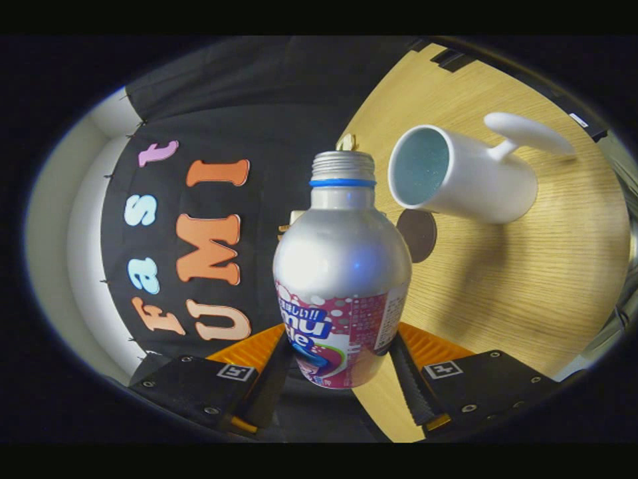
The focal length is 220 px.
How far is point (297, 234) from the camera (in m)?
0.095
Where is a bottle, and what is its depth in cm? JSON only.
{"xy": [341, 268], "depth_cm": 8.4}
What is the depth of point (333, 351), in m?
0.099
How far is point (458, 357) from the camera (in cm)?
7.8
